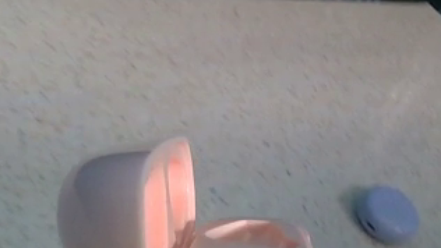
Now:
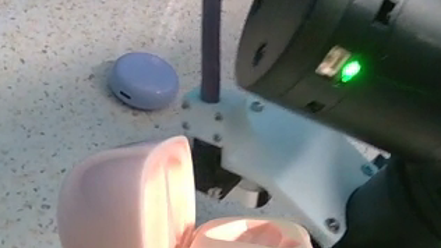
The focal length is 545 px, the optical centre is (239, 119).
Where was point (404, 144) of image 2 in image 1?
moved
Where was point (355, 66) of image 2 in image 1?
out of view
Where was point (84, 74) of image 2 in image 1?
[335, 195]
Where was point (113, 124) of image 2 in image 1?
out of view
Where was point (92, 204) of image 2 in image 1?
moved
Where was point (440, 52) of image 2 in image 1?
moved
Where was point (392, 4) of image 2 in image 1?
out of view
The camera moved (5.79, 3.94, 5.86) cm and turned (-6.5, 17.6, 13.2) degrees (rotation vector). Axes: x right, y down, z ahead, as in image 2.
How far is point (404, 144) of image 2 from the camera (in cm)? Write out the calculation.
Same point in image 1: it moved, so can't triangulate
Estimated depth ~ 13.4 cm
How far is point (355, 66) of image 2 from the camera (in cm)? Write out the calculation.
Same point in image 1: out of view, so can't triangulate
Estimated depth ~ 11.8 cm
